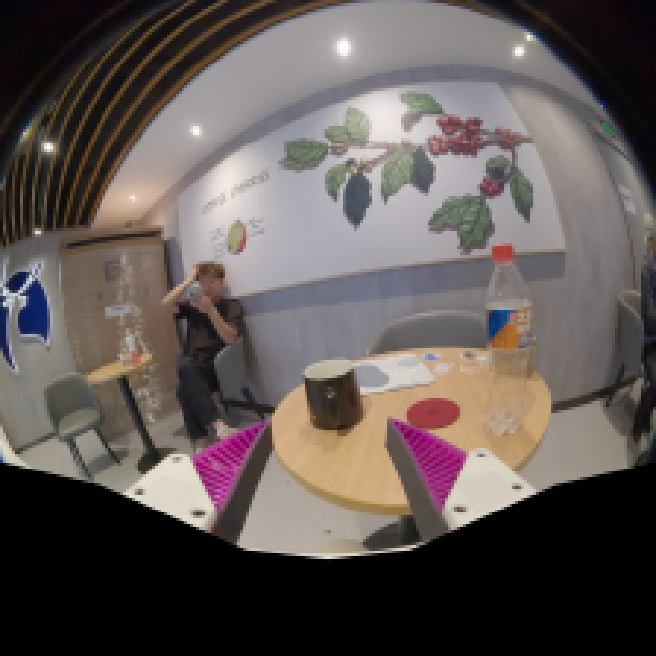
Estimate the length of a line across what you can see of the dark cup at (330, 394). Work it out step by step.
Physical size ~ 8.0 cm
Opposite edges: (309, 399), (358, 390)
Apparent size = sqrt((358 - 309)**2 + (399 - 390)**2) = 50 px
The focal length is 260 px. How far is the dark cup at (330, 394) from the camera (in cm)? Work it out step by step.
Distance from the camera = focal length * physical size / apparent size = 260 * 8.0 / 50 = 41.6 cm
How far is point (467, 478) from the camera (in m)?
0.075
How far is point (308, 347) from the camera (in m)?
1.814
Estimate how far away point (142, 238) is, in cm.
200.1
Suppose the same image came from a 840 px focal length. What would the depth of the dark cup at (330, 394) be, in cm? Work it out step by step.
Distance from the camera = focal length * physical size / apparent size = 840 * 8.0 / 50 = 134.4 cm
